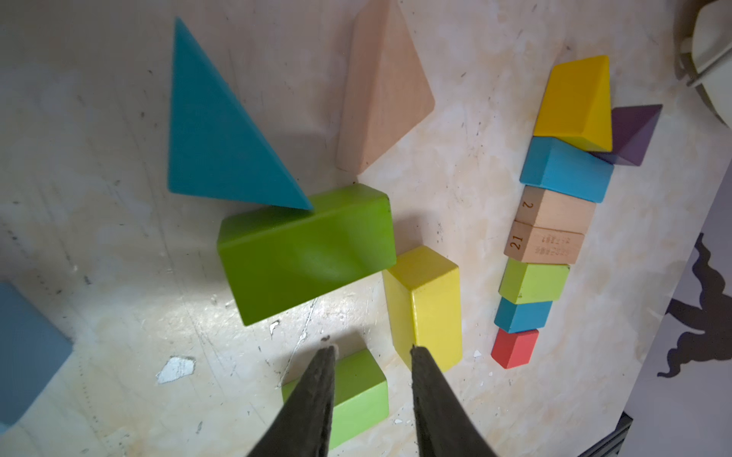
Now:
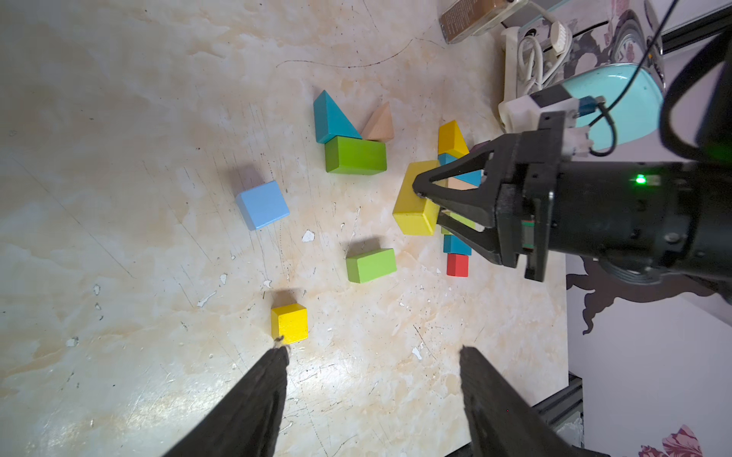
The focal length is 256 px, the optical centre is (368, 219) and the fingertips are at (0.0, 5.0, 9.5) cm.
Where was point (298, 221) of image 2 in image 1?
[140, 345]
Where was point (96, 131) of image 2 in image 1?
out of view
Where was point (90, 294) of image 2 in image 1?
out of view
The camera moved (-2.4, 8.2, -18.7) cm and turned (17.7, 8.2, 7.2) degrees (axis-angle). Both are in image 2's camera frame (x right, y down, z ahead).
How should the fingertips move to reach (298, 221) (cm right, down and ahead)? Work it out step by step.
In image 1: (140, 345)
Lens distortion: small
With the camera's turn undone = (140, 345) rotated by (-17.7, -8.2, -7.2) degrees = (8, 557)
Disparity in y = 557 - 221 = 336 px
Pixels from centre = 557 - 219 = 338 px
Depth = (focal length * move down - pixels from centre * move ahead) / disparity = (256 * 8.2 - 338 * (-18.7)) / 336 = (2099.2 - (-6320.6)) / 336 = 8419.8 / 336 = 25.1 cm
Right of the camera = (x - centre x) * depth / focal length = (298 - 368) * 25.1 / 256 = -6.9 cm
Down from the camera = (y - centre y) * depth / focal length = (221 - 219) * 25.1 / 256 = 0.2 cm
Offset = (right, down, depth) - fingertips = (-6.9, 0.2, 25.1) - (0.0, 5.0, 9.5) = (-6.9, -4.8, 15.6) cm
Would the fingertips close on that exact spot? no
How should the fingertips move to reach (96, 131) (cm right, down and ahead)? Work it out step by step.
In image 1: out of view, so can't triangulate
Depth ≈ 17.5 cm
Right of the camera ≈ -18.7 cm
Down from the camera ≈ -5.6 cm
Offset = (right, down, depth) - fingertips = (-18.7, -5.6, 17.5) - (0.0, 5.0, 9.5) = (-18.7, -10.6, 8.0) cm
Would the fingertips close on that exact spot? no
